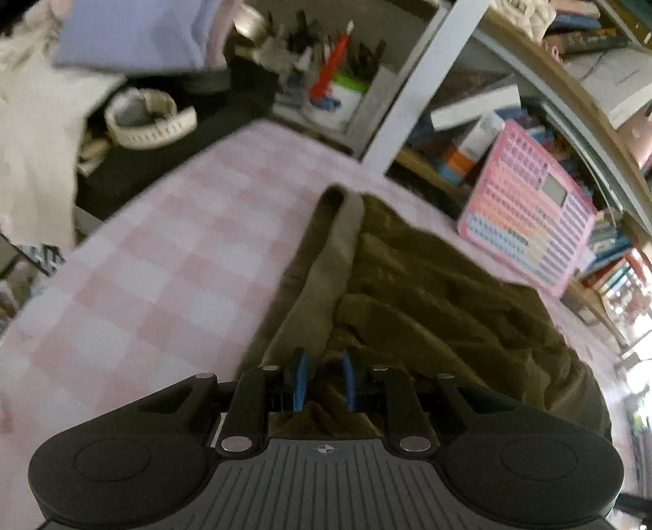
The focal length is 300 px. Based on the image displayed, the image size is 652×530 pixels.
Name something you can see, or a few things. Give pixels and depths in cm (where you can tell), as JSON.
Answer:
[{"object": "pink plastic toy keyboard board", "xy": [533, 220], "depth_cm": 42.8}, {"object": "olive-brown crumpled cotton garment", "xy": [428, 293]}, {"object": "pink-and-white checked mat", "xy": [155, 260], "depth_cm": 19.0}]

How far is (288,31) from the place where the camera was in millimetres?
455

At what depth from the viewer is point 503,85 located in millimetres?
327

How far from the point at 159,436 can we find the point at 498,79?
0.53 m

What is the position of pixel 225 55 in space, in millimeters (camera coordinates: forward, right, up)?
(247, -109, 242)

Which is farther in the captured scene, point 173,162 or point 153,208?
point 173,162

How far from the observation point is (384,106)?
420 millimetres

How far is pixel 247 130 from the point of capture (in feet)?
1.21

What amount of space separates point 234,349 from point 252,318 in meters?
0.03

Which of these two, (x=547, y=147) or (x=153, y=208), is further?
(x=547, y=147)

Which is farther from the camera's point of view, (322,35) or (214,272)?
(322,35)

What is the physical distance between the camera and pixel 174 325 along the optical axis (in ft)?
0.55

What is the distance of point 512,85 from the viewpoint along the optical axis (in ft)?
1.06

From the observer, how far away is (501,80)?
0.32m

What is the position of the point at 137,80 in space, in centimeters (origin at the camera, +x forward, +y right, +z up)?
(23.3, -21.0, 22.3)

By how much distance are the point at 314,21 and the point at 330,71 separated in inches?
10.46

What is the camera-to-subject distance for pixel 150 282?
17.8cm

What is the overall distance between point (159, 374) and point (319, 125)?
46.2 centimetres
